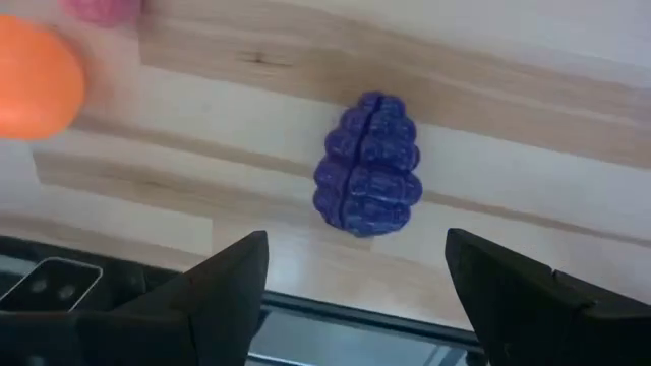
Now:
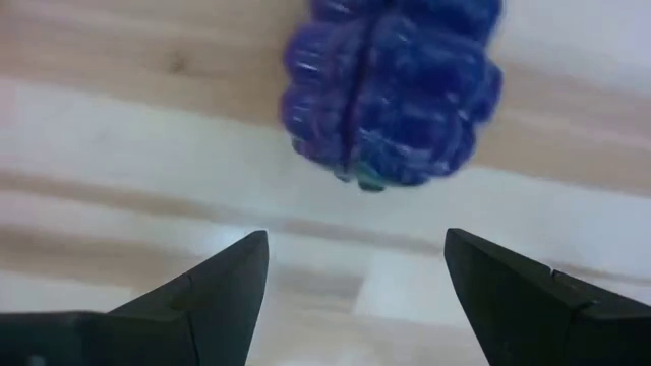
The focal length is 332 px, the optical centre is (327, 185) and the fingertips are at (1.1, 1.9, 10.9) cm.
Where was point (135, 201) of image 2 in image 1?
[228, 153]
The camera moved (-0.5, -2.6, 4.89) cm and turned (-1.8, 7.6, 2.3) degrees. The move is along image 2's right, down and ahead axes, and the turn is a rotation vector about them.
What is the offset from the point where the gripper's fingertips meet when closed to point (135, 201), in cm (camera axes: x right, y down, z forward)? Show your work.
In image 1: (228, 153)
Lens distortion: small
With the camera's turn undone = (228, 153) rotated by (1.8, -7.6, -2.3) degrees = (176, 146)
Parallax in y = 146 - 201 = -55 px
Pixels from centre = 146 - 185 = -39 px
Depth = (focal length × move down - pixels from centre × move ahead) / parallax = (332 × (-2.6) - (-39) × 4.89) / (-55) = (-863.2 - (-190.71)) / (-55) = -672.49 / (-55) = 12.2 cm
Right of the camera = (x - centre x) × depth / focal length = (135 - 327) × 12.2 / 332 = -7.1 cm
Down from the camera = (y - centre y) × depth / focal length = (201 - 185) × 12.2 / 332 = 0.6 cm
From the fingertips = (right, down, depth) - fingertips = (-7.1, 0.6, 12.2) - (1.1, 1.9, 10.9) = (-8.2, -1.3, 1.3) cm
Would closing now pinch that exact spot? no
